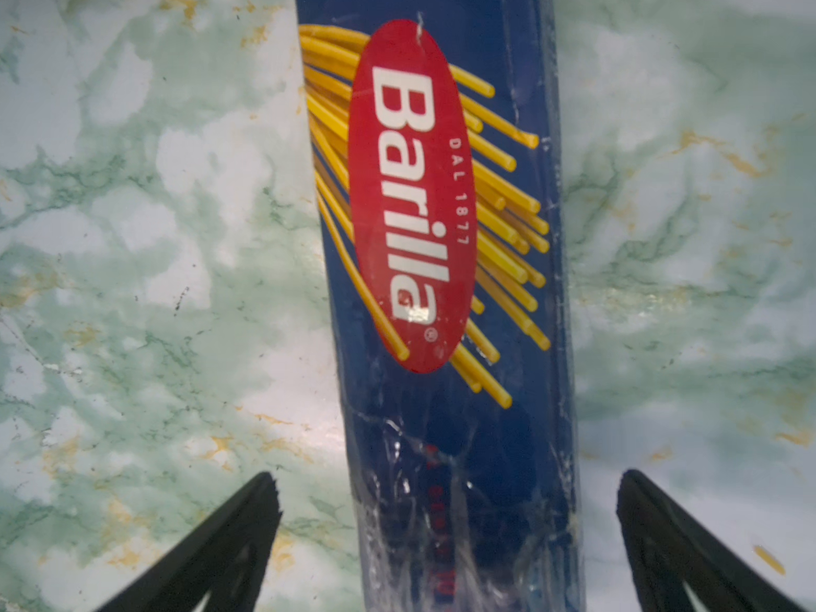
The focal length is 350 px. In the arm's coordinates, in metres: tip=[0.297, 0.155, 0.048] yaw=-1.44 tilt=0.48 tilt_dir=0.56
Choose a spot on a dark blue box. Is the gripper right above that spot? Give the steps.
Dark blue box: pixel (449, 257)
Where the gripper would land: (442, 488)
Offset right in the picture ≈ 0.003 m
Offset up in the picture ≈ 0.058 m
Picture right, in the arm's axes = (cos(yaw), sin(yaw)) = (cos(-1.44), sin(-1.44)) = (0.130, -0.991)
Picture up, in the arm's axes = (-sin(yaw), cos(yaw)) = (0.991, 0.130)
Move = offset right × picture right + offset up × picture up = 0.003 × (0.130, -0.991) + 0.058 × (0.991, 0.130) = (0.058, 0.005) m
New position = tip + move = (0.297, 0.155) + (0.058, 0.005) = (0.355, 0.160) m
Distance to move = √(0.058² + 0.005²) = 0.058 m
Lined up (within 0.02 m)? 0.058 ≥ 0.02, so no
